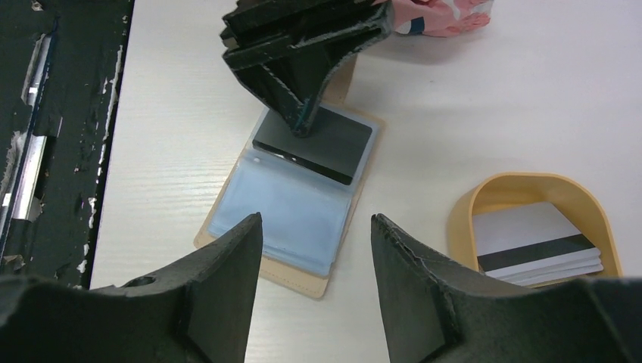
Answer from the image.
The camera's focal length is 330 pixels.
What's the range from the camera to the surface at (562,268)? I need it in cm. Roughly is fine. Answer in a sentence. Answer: Along the camera's viewing axis, the surface at (562,268) is 22 cm out.
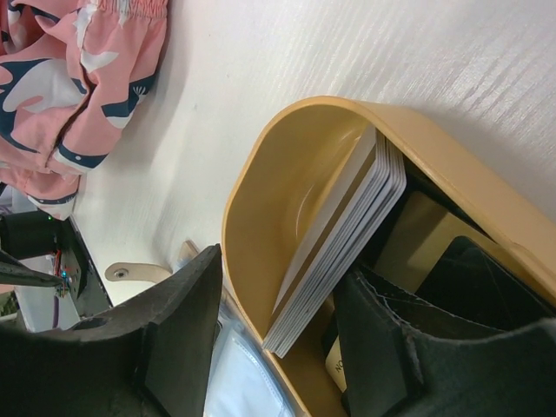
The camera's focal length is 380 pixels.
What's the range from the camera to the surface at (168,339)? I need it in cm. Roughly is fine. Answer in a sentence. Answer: Along the camera's viewing axis, the surface at (168,339) is 8 cm out.
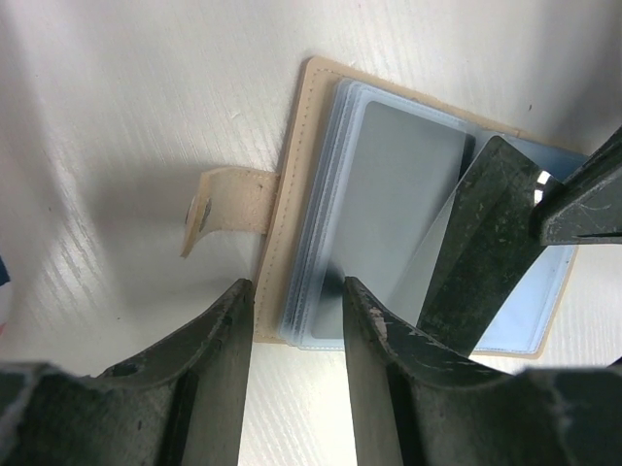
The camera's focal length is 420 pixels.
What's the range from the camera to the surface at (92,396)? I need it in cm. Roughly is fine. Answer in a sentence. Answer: Along the camera's viewing axis, the surface at (92,396) is 4 cm out.
